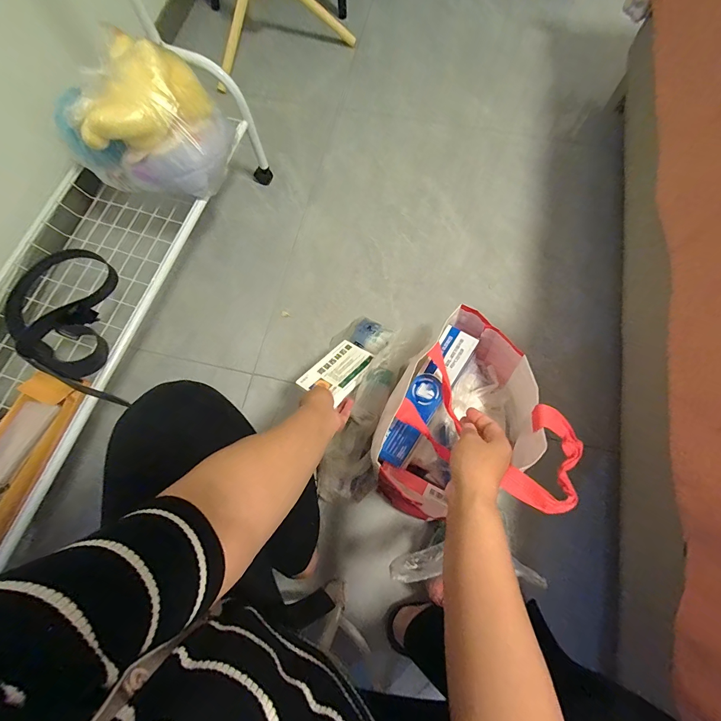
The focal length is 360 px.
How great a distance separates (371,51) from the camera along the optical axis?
128.8cm

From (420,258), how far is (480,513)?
67.6 centimetres

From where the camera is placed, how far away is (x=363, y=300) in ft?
2.79

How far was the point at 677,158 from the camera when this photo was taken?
0.59 meters

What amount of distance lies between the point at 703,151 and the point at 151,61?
0.88 m

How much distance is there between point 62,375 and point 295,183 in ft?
2.28

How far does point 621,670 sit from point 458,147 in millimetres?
1179

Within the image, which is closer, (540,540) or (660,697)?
(660,697)

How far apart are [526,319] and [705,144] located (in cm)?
39.9

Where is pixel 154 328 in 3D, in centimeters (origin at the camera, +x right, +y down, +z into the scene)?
(-48.5, -7.6, 84.6)

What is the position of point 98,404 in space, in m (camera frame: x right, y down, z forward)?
(-0.454, 0.076, 0.624)

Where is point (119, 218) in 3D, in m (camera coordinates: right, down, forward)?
(-0.516, -0.304, 0.769)

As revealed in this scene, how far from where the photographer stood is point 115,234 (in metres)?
0.76

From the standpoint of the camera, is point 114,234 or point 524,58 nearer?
point 114,234

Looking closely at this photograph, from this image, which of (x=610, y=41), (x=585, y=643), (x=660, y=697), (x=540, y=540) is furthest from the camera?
(x=610, y=41)

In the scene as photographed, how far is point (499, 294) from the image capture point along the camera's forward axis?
0.85m

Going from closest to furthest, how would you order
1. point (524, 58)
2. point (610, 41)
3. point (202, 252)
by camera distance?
point (202, 252), point (610, 41), point (524, 58)

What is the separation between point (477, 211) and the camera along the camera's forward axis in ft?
3.06

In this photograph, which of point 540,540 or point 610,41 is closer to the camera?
point 540,540

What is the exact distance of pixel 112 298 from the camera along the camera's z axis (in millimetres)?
714

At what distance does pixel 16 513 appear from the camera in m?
0.56

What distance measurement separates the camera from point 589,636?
0.61 meters

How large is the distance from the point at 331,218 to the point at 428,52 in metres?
0.87
